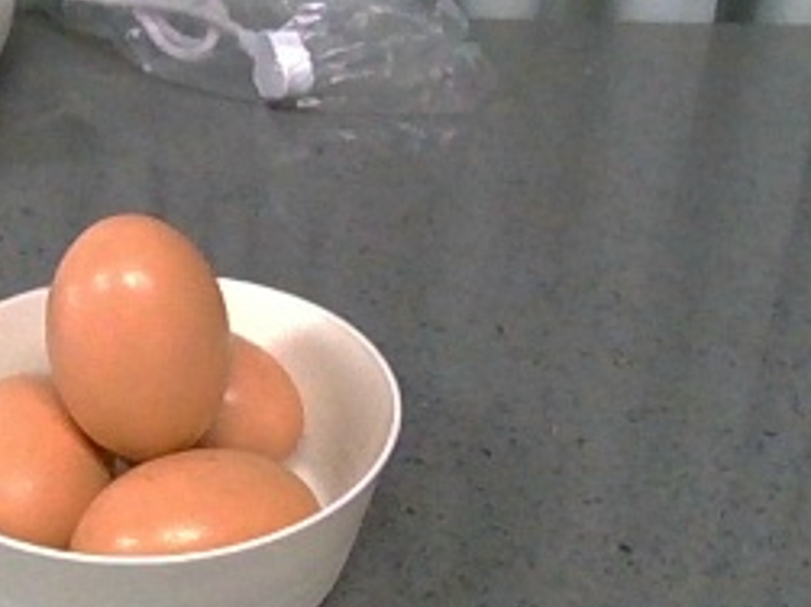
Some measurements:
To centre the egg at [137, 305] in the shot, which way should the camera pan, right or left? Format: JSON
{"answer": "left"}
Is the egg at [137, 305] lost if only the left half of the frame is kept? Format: JSON
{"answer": "no"}
